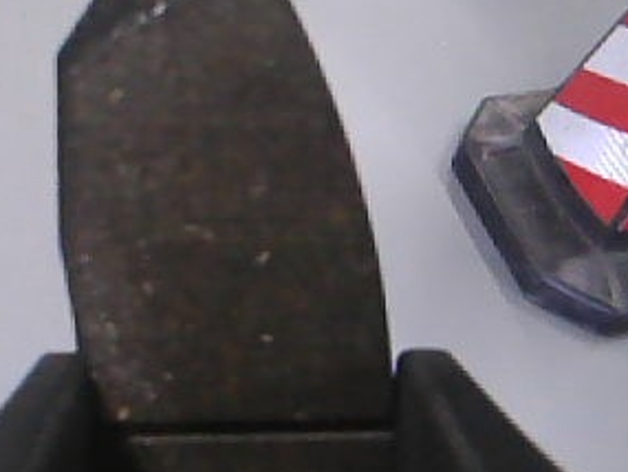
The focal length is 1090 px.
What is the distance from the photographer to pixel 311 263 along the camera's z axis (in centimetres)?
12.9

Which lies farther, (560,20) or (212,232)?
(560,20)

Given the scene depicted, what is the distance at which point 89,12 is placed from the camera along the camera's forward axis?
13.8 cm

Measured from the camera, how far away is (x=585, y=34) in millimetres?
1784

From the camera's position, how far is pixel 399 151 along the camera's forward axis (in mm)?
1516

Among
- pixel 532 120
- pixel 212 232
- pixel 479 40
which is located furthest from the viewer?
pixel 479 40

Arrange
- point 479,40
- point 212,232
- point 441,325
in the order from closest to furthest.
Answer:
point 212,232
point 441,325
point 479,40

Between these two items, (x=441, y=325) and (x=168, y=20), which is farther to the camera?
(x=441, y=325)

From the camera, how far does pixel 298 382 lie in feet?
0.424

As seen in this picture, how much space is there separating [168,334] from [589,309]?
1.294m

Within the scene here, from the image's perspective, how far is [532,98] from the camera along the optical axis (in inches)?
60.87

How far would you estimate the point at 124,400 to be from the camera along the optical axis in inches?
4.97

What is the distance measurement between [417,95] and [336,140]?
4.868ft

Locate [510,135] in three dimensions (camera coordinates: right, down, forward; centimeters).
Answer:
(26.6, -13.8, 149.3)

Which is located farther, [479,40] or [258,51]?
[479,40]

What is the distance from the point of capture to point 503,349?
1354 mm

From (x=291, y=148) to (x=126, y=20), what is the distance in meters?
0.026

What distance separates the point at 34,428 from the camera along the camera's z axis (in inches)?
4.31

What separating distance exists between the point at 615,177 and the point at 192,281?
1.285 m

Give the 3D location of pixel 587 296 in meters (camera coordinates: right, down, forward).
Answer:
(0.333, 0.073, 1.363)

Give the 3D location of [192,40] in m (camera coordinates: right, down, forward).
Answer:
(-0.015, -0.024, 0.132)

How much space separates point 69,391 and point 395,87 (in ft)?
4.930

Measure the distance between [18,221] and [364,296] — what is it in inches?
47.67
